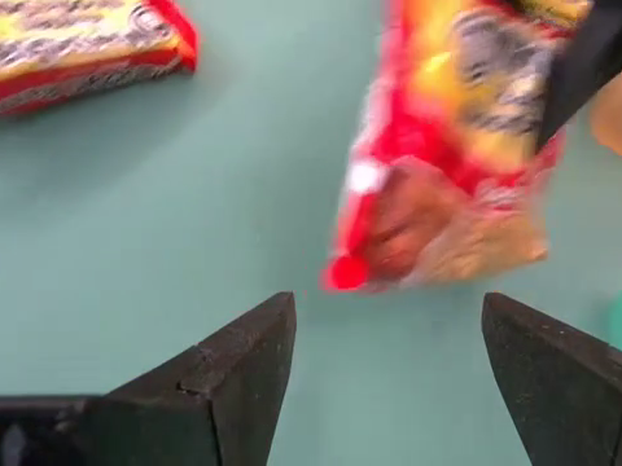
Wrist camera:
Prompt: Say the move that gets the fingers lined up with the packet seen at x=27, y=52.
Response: left by 14.1 centimetres, up by 6.8 centimetres

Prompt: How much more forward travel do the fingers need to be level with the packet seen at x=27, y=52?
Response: approximately 8.6 centimetres

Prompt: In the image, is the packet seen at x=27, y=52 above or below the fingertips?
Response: above

